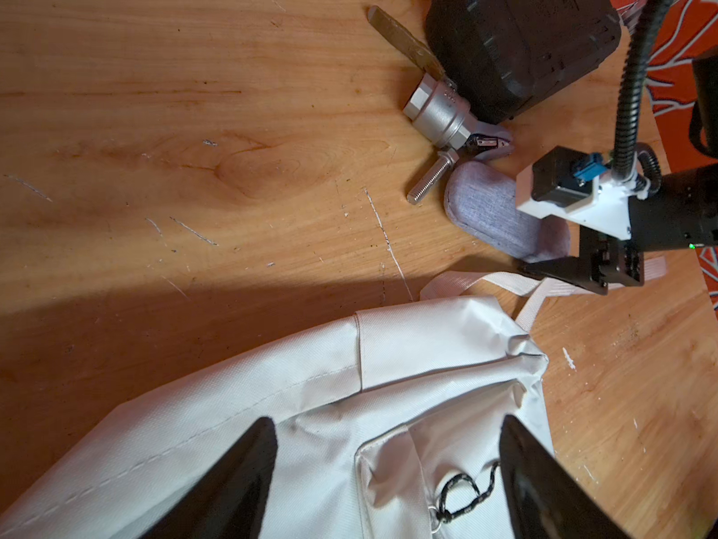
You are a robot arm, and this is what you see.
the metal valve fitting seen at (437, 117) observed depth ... 266 millimetres
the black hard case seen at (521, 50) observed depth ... 267 millimetres
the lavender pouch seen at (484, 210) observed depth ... 276 millimetres
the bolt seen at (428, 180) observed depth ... 280 millimetres
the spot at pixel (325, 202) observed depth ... 259 millimetres
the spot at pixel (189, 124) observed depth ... 232 millimetres
